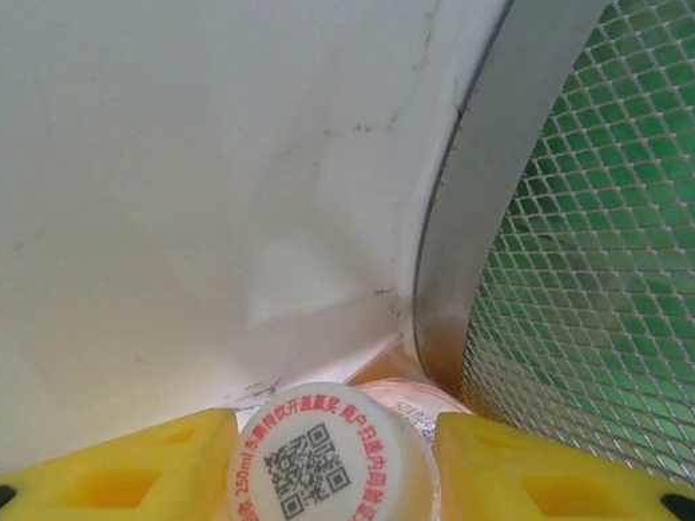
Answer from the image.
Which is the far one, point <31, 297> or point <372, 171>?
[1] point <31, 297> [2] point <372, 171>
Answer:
2
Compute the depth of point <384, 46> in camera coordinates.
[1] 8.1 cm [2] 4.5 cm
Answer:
1
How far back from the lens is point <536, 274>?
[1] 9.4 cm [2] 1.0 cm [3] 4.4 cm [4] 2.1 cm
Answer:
1
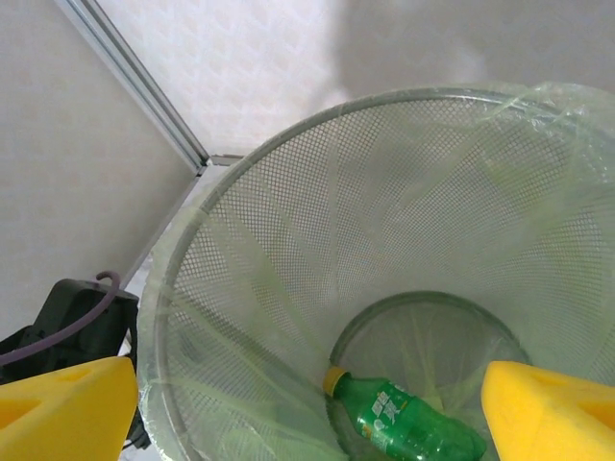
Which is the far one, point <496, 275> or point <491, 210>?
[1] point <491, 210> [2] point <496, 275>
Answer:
2
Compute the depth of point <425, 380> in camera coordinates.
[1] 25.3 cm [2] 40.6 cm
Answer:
2
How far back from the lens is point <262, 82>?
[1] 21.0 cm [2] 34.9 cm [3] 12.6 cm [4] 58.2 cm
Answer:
4
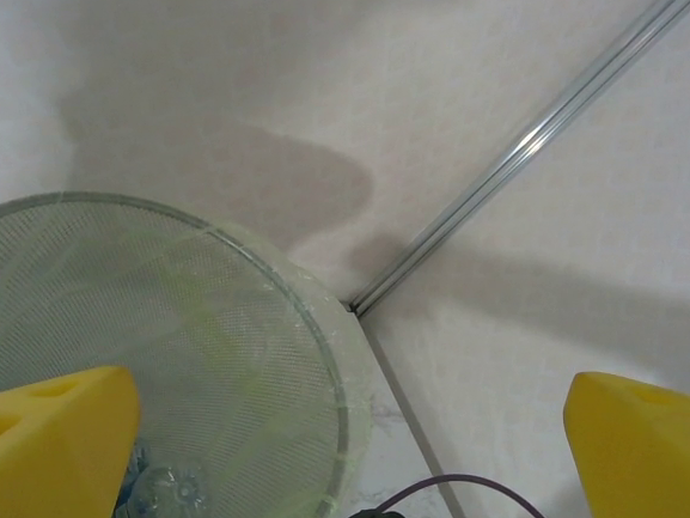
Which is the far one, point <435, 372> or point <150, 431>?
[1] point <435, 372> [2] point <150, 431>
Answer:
1
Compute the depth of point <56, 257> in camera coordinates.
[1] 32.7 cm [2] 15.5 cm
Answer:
1
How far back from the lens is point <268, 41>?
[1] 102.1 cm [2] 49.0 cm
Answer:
2
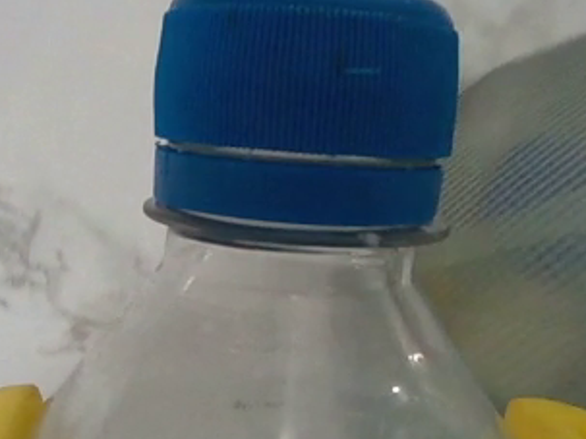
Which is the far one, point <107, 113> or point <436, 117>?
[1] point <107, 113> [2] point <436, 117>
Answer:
1
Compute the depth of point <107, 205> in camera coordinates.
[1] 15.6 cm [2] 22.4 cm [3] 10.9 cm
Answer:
2
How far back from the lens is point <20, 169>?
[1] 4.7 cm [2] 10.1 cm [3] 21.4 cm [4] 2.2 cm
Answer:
3
